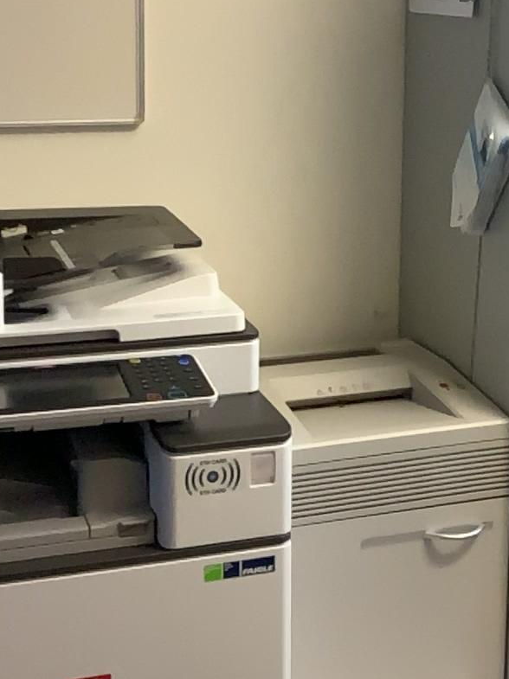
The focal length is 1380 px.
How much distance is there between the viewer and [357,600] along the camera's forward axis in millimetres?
2289

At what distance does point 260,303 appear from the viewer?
264 centimetres

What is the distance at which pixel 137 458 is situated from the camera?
1.94 m

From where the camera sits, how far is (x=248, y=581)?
1959 millimetres

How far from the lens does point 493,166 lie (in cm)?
221

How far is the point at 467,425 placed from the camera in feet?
7.39

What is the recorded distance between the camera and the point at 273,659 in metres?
2.01

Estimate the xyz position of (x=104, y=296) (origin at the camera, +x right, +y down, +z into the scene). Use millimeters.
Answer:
(-218, -64, 2034)

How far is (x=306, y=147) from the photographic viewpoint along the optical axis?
2586 mm

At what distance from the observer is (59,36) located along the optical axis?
2370 mm
